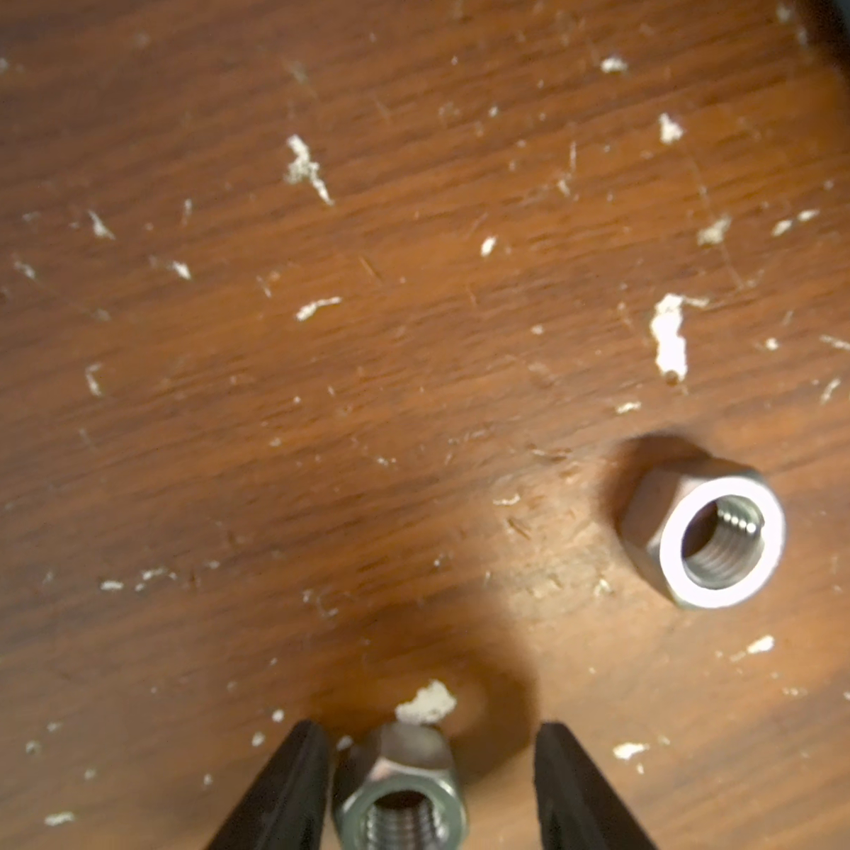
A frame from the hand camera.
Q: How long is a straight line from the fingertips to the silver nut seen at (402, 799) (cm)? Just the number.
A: 1.5
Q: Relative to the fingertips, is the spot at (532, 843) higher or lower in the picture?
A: lower
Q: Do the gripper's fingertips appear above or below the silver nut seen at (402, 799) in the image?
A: above
